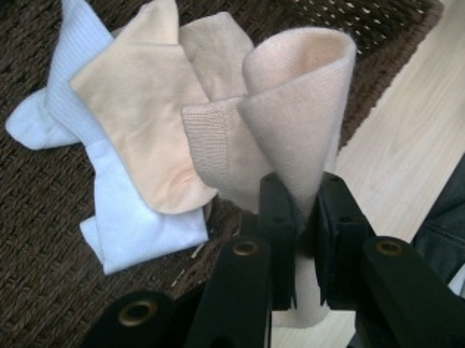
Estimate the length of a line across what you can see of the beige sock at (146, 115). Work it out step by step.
Real size ≈ 12.7 cm
Edge pixels: (120, 35), (179, 211)
Size in the image = √((179 − 120)² + (211 − 35)²) = 186 px
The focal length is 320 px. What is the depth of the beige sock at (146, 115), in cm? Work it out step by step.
Depth = focal length × real size / size in the image = 320 × 12.7 / 186 = 21.8 cm
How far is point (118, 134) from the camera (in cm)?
23.2
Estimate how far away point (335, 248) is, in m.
0.077
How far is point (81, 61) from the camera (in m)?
0.218
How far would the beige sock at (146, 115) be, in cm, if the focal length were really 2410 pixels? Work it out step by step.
Depth = focal length × real size / size in the image = 2410 × 12.7 / 186 = 164.6 cm
